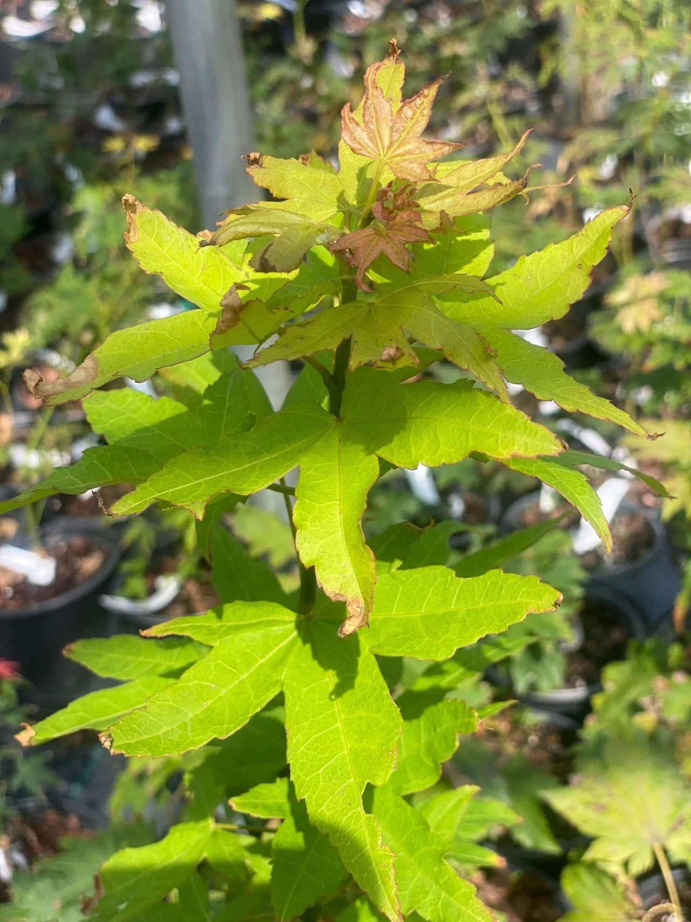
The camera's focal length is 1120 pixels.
[request] Estimate which is larger: the black plastic nursery pot at (628,579) or the palmate leaf at (345,465).
[reply] black plastic nursery pot
